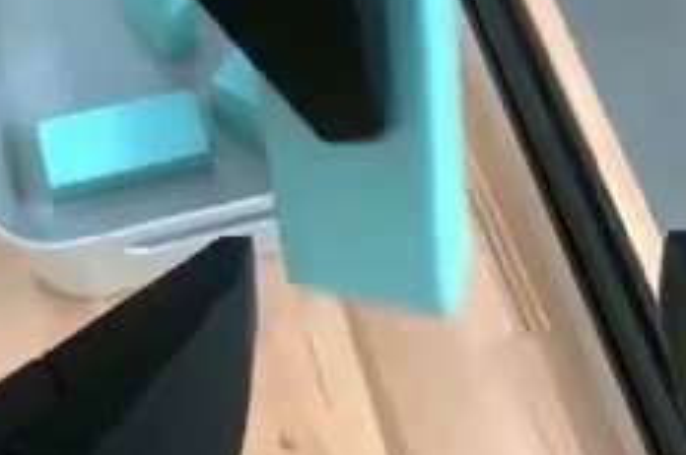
Image question: is the cyan block at pixel x=146, y=13 up or down from the blue block at pixel x=119, y=146? Answer in JSON.
=> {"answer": "up"}
Does the blue block at pixel x=119, y=146 measure under 2 centimetres across? Answer in JSON.
=> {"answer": false}
